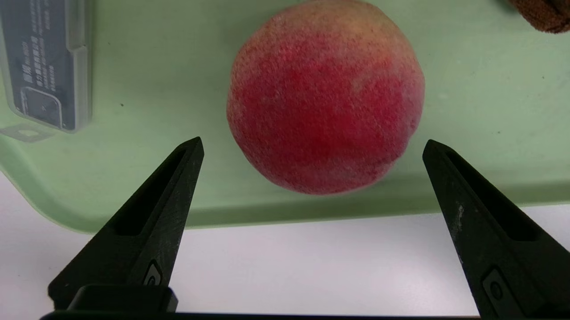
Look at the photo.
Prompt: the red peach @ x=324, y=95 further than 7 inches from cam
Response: No

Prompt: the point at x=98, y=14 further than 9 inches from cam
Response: No

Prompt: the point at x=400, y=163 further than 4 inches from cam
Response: Yes

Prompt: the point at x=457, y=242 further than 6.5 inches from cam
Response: No

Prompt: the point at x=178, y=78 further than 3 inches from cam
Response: Yes

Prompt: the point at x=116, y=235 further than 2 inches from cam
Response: Yes

